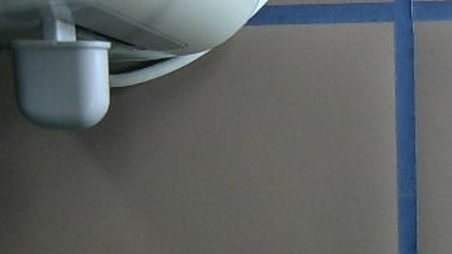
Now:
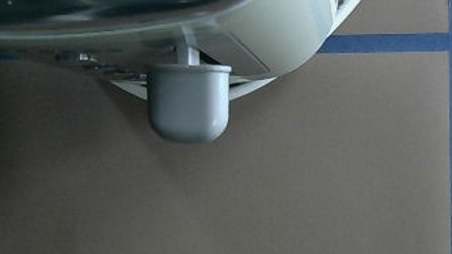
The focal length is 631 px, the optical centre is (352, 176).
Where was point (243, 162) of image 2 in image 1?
[174, 144]
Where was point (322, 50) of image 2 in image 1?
[254, 22]
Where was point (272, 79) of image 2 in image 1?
[200, 54]
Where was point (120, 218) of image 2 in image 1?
[43, 205]
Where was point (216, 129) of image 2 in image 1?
[95, 113]
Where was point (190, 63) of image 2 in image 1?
[60, 38]
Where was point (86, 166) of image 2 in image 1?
[5, 150]
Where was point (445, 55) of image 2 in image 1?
[390, 26]
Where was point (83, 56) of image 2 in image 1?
out of view
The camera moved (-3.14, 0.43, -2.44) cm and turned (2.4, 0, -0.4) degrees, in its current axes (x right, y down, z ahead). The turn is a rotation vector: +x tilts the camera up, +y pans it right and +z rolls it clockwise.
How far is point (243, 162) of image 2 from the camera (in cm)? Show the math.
In image 1: (174, 144)
Lens distortion: small
Without the rotation = (174, 144) rotated by (-2.4, 0, 0.4) degrees = (174, 169)
Shift in x = 174 - 243 = -69 px
Pixels from centre = 174 - 352 = -178 px
Depth = (focal length · move right - pixels from centre · move ahead) / shift = (631 · (-3.14) - (-178) · (-2.44)) / (-69) = (-1981.34 - 434.32) / (-69) = -2415.66 / (-69) = 35.0 cm
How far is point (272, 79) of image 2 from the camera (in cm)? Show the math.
In image 1: (200, 54)
Lens distortion: small
Without the rotation = (200, 54) rotated by (-2.4, 0, 0.4) degrees = (202, 80)
Shift in x = 202 - 272 = -70 px
Pixels from centre = 202 - 352 = -150 px
Depth = (focal length · move right - pixels from centre · move ahead) / shift = (631 · (-3.14) - (-150) · (-2.44)) / (-70) = (-1981.34 - 366) / (-70) = -2347.34 / (-70) = 33.5 cm
